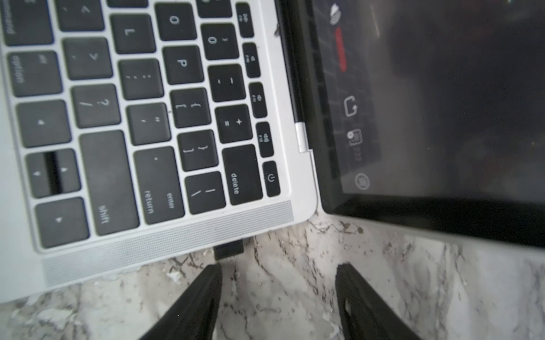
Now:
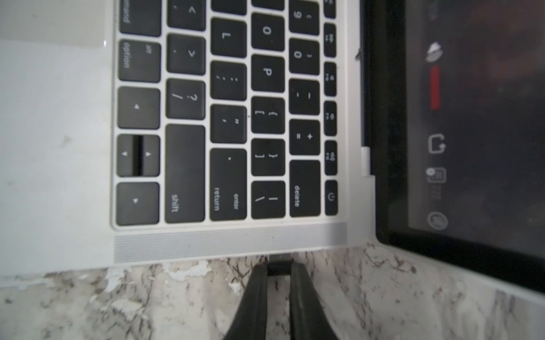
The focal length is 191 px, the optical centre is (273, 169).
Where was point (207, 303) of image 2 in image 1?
[147, 297]
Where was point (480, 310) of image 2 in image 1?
[431, 258]
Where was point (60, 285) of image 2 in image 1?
out of view
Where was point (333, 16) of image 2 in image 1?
out of view
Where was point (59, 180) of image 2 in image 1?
out of view
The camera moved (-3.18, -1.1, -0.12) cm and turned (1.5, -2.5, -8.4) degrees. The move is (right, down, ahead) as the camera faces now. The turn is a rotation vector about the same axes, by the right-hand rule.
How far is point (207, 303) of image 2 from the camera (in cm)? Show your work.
Same point in image 1: (147, 297)
Lens distortion: small, but non-square pixels can throw off triangulation
Depth ≈ 9.2 cm
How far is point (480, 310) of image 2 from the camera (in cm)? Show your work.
Same point in image 1: (431, 258)
Lens distortion: small, but non-square pixels can throw off triangulation
Depth ≈ 12.2 cm
